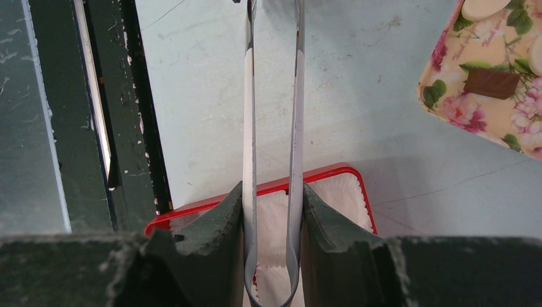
1. Suppose the chocolate @ <490, 82> gets towed away from the tweezers @ <298, 196>. Which side of the chocolate @ <490, 82> is at the front, left or right?
right
2. If a line-scan sensor read this frame column by column starting from the right edge, which would it capture first, the chocolate @ <490, 82> or the tweezers @ <298, 196>?
the chocolate
3. If this picture were rotated 90 degrees counterclockwise, which of the chocolate @ <490, 82> or the tweezers @ <298, 196> would be further left?
the chocolate
4. Which is nearer to bumping into the bottom border of the picture: the chocolate @ <490, 82> or the tweezers @ <298, 196>?
the tweezers
5. If this scene were split into depth-ordered layers for compositing, would the layer for the chocolate @ <490, 82> sit above the layer for the tweezers @ <298, 196>?
no
6. If this image were displayed normally, would the part of the floral tray @ <488, 43> show up on the left or right half?
right
